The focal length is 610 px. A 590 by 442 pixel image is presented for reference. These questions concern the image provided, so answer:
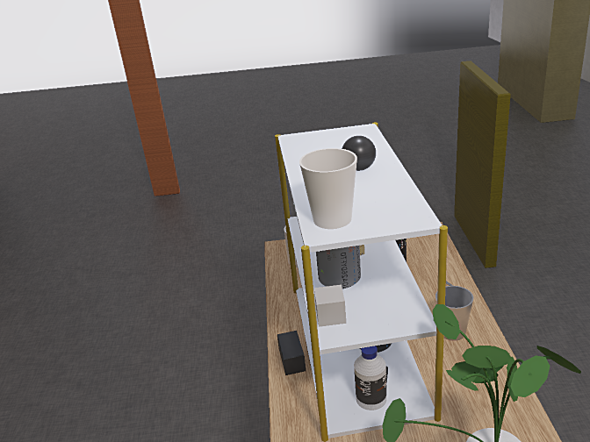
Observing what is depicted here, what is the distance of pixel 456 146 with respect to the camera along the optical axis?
2.821m

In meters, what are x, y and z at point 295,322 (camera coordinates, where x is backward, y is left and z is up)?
(-1.459, -0.001, -0.243)

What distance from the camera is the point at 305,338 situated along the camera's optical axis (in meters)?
1.387

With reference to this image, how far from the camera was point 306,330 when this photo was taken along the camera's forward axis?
55.63 inches

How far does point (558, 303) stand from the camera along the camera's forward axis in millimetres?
2347

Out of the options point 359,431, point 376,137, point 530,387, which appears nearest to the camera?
point 530,387

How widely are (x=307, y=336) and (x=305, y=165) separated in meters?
0.551

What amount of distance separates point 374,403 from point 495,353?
0.344 metres

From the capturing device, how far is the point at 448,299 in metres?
1.365

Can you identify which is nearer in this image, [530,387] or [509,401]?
[530,387]

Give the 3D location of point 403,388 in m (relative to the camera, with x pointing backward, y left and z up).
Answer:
(-1.223, -0.220, -0.342)

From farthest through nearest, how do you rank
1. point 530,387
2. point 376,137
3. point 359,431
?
point 376,137
point 359,431
point 530,387

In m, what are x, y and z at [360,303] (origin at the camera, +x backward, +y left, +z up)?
(-1.139, -0.123, -0.156)

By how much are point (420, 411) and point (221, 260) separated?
181.1 cm

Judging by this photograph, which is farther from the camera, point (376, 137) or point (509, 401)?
point (376, 137)

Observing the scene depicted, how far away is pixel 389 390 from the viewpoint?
1223 mm

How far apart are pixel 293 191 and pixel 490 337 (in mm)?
591

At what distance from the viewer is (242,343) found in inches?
92.09

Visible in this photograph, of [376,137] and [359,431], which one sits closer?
[359,431]

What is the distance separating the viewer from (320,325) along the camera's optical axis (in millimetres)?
1093

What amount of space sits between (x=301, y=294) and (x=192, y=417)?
2.543 ft

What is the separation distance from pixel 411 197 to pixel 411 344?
1.461ft

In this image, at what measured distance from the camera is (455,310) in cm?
128.7
